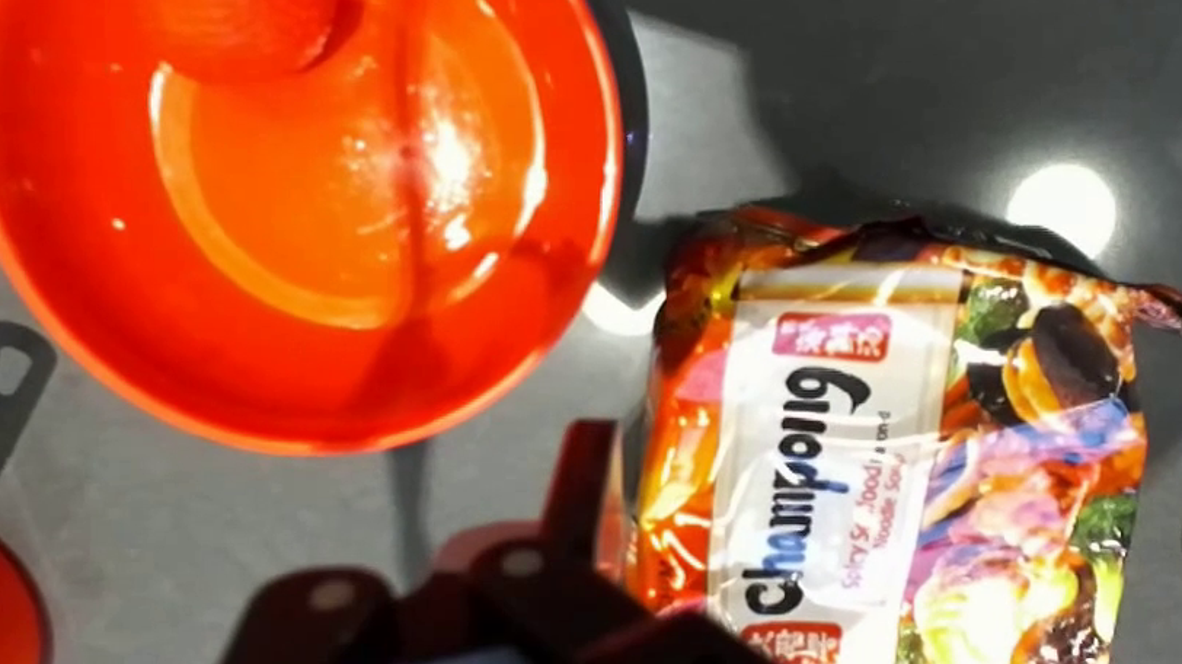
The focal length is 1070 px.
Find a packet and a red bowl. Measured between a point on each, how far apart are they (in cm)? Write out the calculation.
Packet: at (897, 456), depth ≈ 26.5 cm
Red bowl: at (302, 245), depth ≈ 28.5 cm
Gap in the image plane ≈ 16.5 cm
Depth gap = 28.5 - 26.5 = 2.0 cm
Straight-line distance = sqrt(gap in the image plane^2 + depth gap^2) = sqrt(16.5^2 + 2.0^2) = 16.6 cm
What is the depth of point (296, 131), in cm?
27.6
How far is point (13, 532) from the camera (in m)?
0.312
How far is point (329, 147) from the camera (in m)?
0.277
